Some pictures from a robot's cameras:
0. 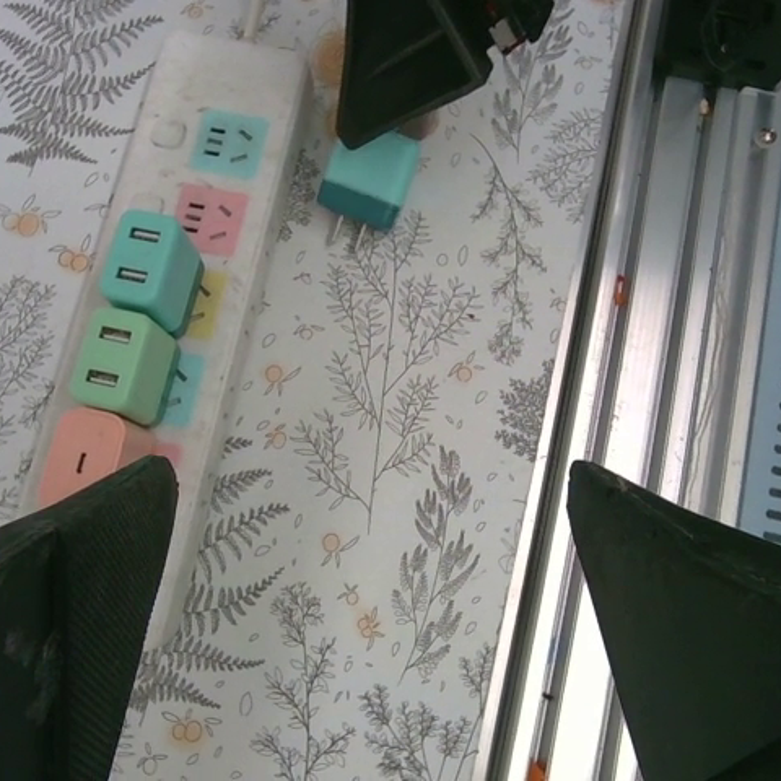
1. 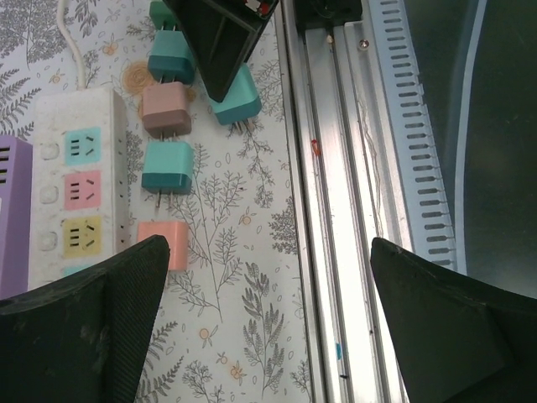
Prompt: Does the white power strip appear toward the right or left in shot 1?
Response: left

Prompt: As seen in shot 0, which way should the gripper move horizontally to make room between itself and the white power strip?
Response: right

